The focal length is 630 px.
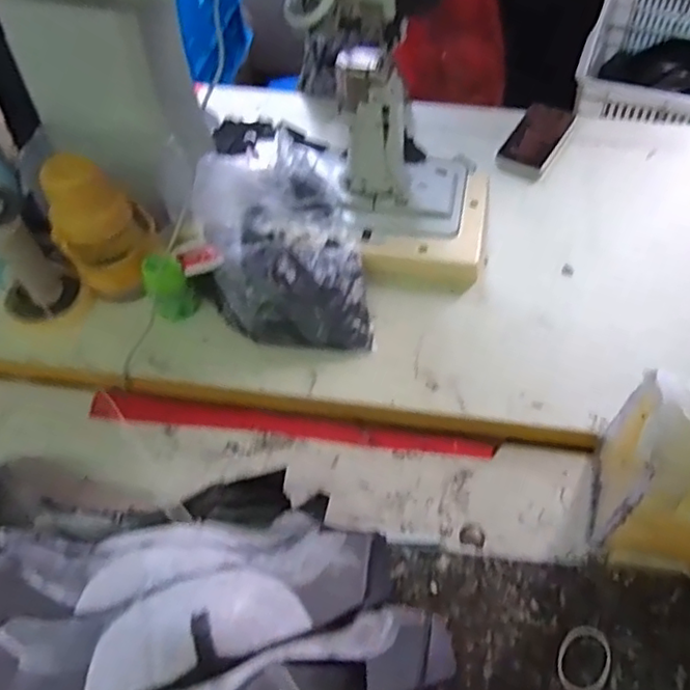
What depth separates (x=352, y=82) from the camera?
2.349ft

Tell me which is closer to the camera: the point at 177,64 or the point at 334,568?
the point at 334,568

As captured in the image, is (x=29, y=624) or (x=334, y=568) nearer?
(x=29, y=624)

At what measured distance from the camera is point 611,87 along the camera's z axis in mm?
997

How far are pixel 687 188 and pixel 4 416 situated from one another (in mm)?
887

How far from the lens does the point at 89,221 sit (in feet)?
2.285

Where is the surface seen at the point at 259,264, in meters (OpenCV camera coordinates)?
(-0.091, -0.090, 0.709)

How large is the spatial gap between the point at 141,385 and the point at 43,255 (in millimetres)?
202

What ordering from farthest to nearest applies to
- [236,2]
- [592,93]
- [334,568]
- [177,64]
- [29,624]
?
1. [236,2]
2. [592,93]
3. [177,64]
4. [334,568]
5. [29,624]

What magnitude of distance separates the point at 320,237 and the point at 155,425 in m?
0.287

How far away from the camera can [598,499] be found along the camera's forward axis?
1.981 ft

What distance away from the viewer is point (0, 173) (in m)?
0.742

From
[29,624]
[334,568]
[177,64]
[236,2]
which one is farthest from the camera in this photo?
[236,2]

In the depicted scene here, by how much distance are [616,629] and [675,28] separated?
117.3cm

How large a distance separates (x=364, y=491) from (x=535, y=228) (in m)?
0.399

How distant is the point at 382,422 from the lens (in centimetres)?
68.1

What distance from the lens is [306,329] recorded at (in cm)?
70.0

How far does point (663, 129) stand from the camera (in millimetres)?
906

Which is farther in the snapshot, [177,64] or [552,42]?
[552,42]

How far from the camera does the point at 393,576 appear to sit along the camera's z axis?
1.886 ft

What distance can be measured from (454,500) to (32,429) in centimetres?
45.7

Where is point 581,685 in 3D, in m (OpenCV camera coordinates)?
(0.196, 0.281, 0.511)

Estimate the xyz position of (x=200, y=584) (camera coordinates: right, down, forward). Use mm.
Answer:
(-101, 171, 469)
